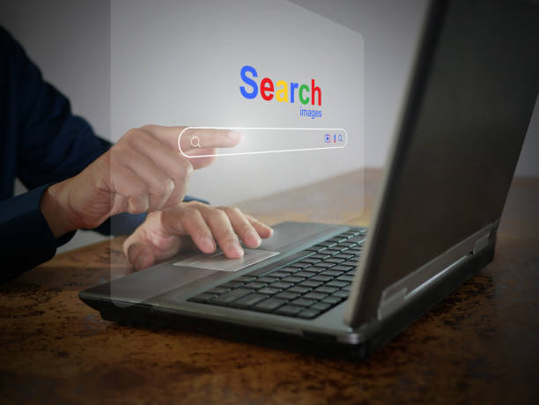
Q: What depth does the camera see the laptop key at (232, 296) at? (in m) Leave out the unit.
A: 0.614
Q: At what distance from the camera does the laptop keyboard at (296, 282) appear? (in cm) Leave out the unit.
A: 65.2
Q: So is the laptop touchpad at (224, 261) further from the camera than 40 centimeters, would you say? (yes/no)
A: yes
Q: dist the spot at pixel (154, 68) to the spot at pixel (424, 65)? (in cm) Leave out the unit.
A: 30.8
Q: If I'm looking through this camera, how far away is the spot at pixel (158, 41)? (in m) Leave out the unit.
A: 0.725
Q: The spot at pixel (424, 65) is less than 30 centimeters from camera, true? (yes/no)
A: no
